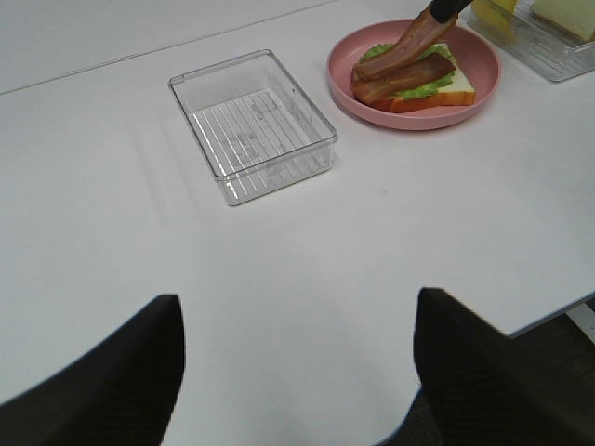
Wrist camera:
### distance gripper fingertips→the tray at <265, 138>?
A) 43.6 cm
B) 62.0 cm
A

